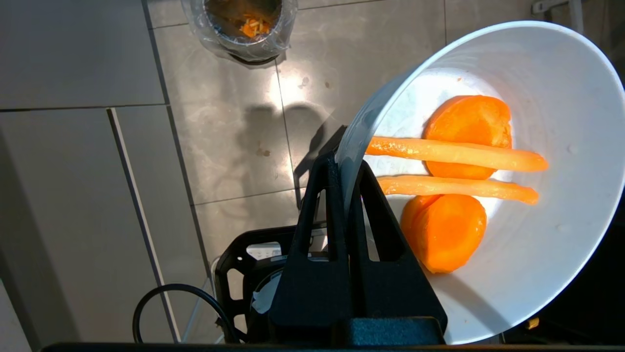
Q: depth of the point at (x=77, y=85)
A: 55.0 cm
Q: depth of the point at (x=381, y=71)
A: 109.7 cm
Q: depth of the point at (x=52, y=321)
A: 41.8 cm
Q: depth of the point at (x=297, y=106)
A: 110.0 cm
